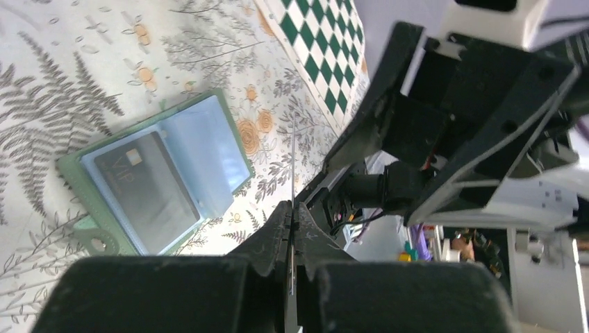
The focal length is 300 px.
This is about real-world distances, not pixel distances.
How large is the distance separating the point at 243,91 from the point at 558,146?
324mm

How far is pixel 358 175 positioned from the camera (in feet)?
1.794

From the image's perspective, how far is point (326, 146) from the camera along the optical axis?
0.510 metres

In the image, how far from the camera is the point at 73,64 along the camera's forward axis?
0.655 feet

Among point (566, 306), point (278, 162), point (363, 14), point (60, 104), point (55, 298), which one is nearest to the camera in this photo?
point (55, 298)

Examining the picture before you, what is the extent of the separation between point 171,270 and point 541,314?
1.252m

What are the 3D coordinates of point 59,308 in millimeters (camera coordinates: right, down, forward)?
(-24, 14, 30)

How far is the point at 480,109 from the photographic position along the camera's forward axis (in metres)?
0.196

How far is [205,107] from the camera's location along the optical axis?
11.02 inches

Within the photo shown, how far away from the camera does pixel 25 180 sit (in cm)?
17.5

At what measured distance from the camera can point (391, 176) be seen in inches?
19.38

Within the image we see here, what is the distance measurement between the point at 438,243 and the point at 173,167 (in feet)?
4.410

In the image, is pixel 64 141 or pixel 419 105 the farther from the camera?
pixel 419 105

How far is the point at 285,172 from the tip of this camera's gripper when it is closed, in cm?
25.2

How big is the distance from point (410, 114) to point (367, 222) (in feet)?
1.328

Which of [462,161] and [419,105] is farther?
[419,105]

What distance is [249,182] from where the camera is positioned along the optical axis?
0.341 metres

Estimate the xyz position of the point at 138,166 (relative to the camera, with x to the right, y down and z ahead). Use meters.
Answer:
(-0.119, -0.002, 0.224)

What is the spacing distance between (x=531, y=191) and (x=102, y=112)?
1.765 ft

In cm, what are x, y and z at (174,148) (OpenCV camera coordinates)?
(-10.2, -1.8, 25.2)

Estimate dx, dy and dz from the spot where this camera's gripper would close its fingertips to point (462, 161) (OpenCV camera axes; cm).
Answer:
(9.6, -2.3, 1.9)

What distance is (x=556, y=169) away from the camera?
298mm

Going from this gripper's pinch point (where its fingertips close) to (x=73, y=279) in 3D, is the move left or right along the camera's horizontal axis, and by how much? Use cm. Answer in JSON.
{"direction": "left", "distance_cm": 2.2}

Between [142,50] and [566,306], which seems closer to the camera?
[142,50]

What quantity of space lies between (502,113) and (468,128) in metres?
0.044

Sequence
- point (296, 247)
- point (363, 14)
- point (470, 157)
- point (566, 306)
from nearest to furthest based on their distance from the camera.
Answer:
point (296, 247) < point (470, 157) < point (363, 14) < point (566, 306)

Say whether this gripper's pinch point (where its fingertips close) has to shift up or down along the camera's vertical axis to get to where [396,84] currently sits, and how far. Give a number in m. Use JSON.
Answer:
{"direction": "up", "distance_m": 0.079}
